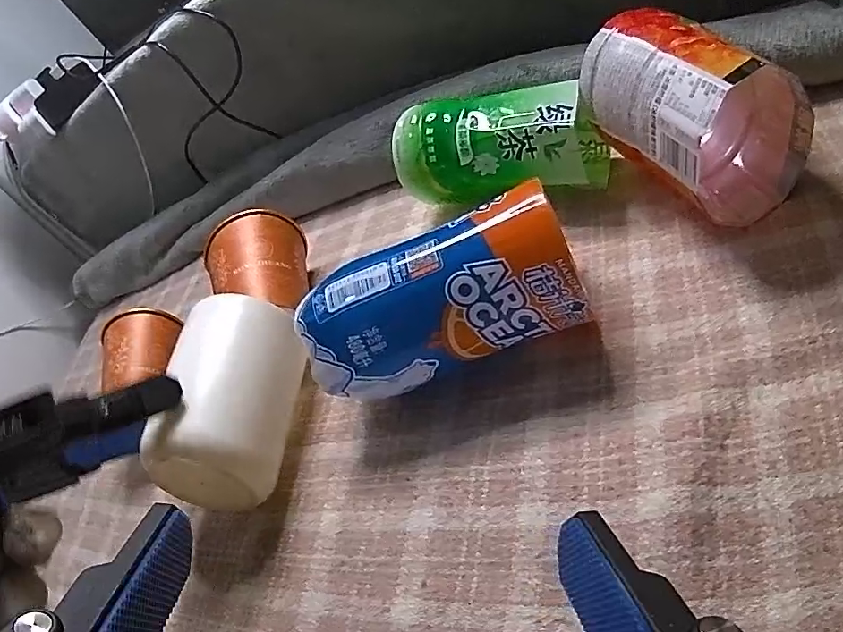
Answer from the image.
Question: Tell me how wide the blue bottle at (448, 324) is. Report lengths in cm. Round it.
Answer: 5cm.

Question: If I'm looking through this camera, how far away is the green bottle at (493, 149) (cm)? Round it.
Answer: 27cm.

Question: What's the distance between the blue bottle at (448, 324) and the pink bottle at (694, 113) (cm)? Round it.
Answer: 13cm.

